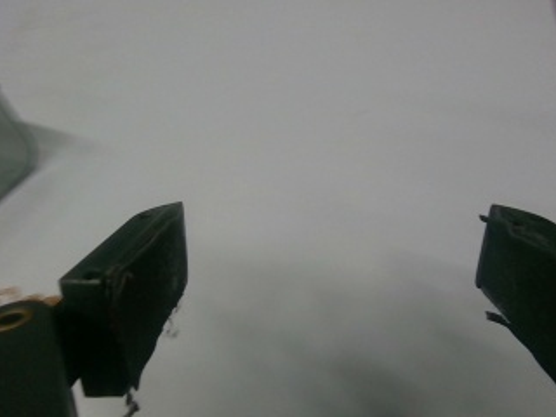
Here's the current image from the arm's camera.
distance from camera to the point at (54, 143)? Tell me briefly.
It's about 22.8 cm away.

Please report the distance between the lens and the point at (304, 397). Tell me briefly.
Depth: 12.5 cm.

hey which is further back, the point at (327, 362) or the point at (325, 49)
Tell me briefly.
The point at (325, 49) sits farther back.

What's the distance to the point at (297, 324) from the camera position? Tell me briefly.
About 14.2 cm from the camera.

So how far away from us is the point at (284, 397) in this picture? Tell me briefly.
I'd estimate 12.6 cm.

